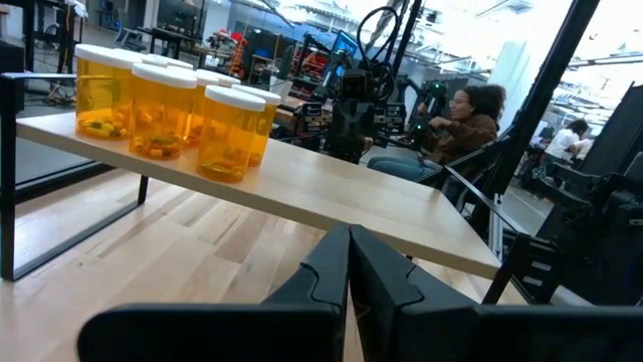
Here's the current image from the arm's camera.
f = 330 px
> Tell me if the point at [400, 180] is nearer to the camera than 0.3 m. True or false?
false
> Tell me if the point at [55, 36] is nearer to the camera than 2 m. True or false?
false
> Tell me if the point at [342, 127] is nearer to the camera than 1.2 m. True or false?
true
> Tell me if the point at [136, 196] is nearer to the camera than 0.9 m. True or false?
true
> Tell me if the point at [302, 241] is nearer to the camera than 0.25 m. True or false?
false
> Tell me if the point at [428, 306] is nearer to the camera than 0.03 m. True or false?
false
